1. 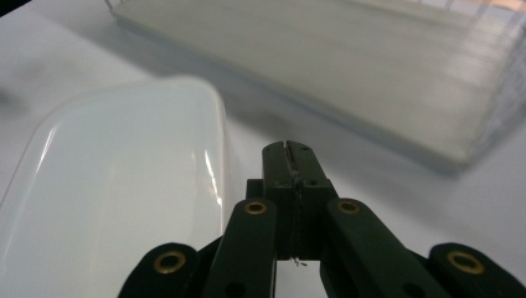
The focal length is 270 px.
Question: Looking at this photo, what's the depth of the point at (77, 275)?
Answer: 17.5 centimeters.

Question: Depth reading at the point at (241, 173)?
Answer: 20.2 centimeters.

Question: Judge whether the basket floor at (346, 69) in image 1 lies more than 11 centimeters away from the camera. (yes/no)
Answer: Yes.

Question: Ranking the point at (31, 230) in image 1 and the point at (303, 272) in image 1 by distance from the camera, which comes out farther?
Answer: The point at (31, 230) in image 1.

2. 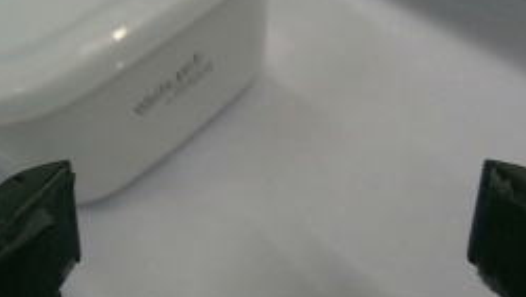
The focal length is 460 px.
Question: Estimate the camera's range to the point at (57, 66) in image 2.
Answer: 10.2 centimeters.

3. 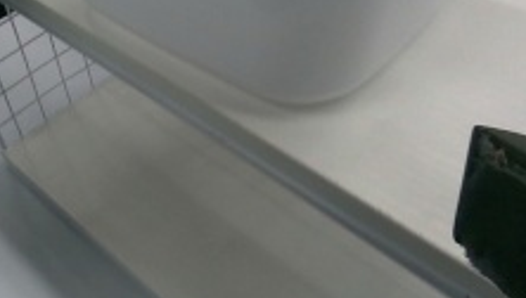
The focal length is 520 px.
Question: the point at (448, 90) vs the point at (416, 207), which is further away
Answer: The point at (448, 90).

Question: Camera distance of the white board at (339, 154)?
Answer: 15.5 centimeters.

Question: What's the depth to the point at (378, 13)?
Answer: 14.5 centimeters.

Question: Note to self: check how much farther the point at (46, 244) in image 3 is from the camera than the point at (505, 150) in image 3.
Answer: 25.7 centimeters.

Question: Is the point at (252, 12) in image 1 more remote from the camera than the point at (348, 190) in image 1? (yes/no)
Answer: Yes.

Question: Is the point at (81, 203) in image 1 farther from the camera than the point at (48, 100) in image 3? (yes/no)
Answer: No.

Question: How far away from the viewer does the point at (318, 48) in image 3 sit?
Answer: 14.8 centimeters.

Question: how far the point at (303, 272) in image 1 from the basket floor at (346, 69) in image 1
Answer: 16.3 centimeters.

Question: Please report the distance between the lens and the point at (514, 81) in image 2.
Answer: 18.5 centimeters.

